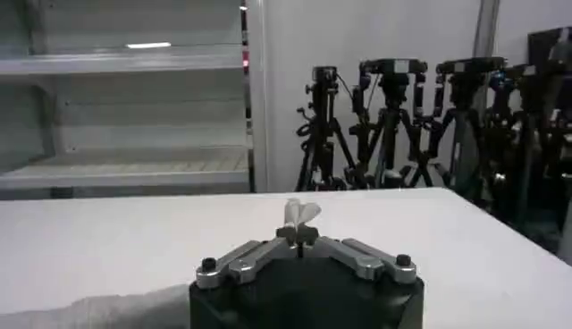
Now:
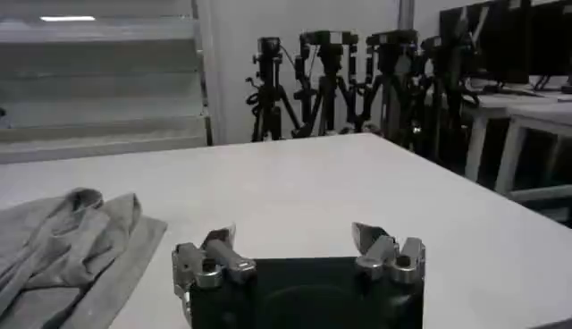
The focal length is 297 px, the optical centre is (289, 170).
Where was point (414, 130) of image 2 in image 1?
[496, 176]
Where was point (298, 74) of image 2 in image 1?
[356, 106]
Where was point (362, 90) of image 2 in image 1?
[429, 125]
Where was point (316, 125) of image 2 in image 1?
[373, 163]
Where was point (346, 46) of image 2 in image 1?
[412, 76]
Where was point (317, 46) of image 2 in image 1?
[379, 76]
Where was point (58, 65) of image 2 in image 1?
[117, 92]
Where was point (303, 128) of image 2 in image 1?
[357, 166]
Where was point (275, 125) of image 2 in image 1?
[326, 162]
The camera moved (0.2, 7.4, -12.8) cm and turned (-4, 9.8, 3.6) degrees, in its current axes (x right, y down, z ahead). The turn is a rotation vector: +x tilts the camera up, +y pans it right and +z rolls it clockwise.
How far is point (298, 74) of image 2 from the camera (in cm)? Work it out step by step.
Match in image 1: (356, 106)
Lens distortion: small
Without the rotation = (356, 106) rotated by (4, -9.8, -3.6) degrees = (300, 83)
Parallax in y = 83 − 74 = 9 px, too small to triangulate
Depth ≈ 117.4 cm
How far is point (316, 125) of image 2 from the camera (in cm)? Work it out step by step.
Match in image 1: (373, 163)
Lens distortion: small
Without the rotation = (373, 163) rotated by (4, -9.8, -3.6) degrees = (319, 139)
Parallax in y = 139 − 125 = 14 px
Pixels from centre = 139 − 170 = -31 px
Depth = (focal length × move down − pixels from centre × move ahead) / parallax = (297 × 7.4 − (-31) × (-12.8)) / 14 = (2197.8 − 396.8) / 14 = 1801 / 14 = 128.6 cm
